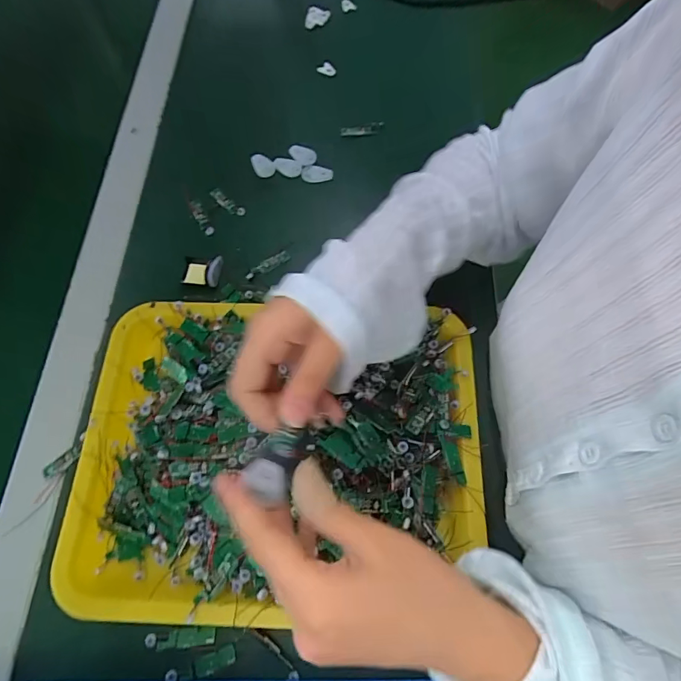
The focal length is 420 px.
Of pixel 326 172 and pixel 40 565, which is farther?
pixel 326 172

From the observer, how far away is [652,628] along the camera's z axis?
0.200m

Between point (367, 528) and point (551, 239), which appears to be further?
point (551, 239)

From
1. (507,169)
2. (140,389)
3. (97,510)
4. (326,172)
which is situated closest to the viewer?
(507,169)

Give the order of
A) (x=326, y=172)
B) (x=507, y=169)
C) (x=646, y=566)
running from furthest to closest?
(x=326, y=172)
(x=507, y=169)
(x=646, y=566)

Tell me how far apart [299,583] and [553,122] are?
298 millimetres

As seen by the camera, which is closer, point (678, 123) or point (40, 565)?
point (678, 123)

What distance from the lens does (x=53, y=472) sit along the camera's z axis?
14.86 inches

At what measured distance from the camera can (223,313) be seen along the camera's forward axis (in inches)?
15.87

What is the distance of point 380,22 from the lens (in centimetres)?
64.7

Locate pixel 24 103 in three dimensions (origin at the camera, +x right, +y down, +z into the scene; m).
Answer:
(-0.747, -0.559, 1.025)

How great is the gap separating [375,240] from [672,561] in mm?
208

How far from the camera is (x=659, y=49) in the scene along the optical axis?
0.211 meters

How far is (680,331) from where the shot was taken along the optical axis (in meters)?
0.184

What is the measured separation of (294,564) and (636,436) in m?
0.167

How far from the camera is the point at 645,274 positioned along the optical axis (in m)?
0.202

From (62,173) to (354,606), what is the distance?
137.5 centimetres

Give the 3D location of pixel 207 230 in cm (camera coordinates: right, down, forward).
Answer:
(-15.0, -12.4, 48.4)

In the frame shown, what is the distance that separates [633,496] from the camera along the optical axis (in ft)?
0.633

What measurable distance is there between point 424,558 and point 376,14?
2.415 ft

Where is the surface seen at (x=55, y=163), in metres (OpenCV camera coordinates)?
(-0.758, -0.470, 1.150)

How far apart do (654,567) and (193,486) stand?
293 millimetres

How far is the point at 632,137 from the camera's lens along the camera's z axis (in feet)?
0.720
